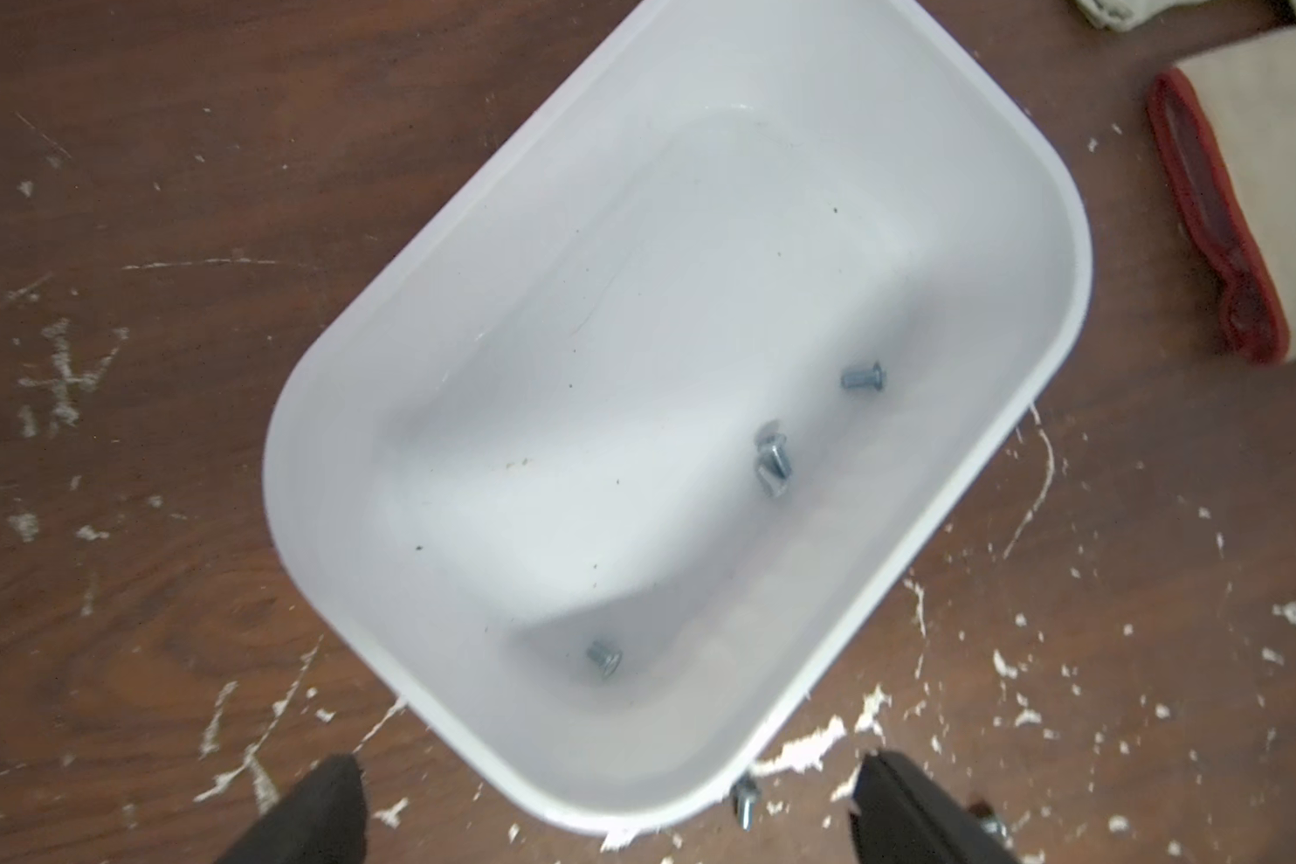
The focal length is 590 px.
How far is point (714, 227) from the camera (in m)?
0.236
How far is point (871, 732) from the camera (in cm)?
23.3
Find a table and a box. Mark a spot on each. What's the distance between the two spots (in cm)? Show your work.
Table: pixel (30, 69), depth ≈ 21.8 cm
Box: pixel (1027, 231), depth ≈ 19.3 cm
Offset in the image plane ≈ 35.9 cm
Depth offset = 21.8 - 19.3 = 2.5 cm
Distance = sqrt(offset in the image plane^2 + depth offset^2) = sqrt(35.9^2 + 2.5^2) = 36.0 cm
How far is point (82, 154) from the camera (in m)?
0.218
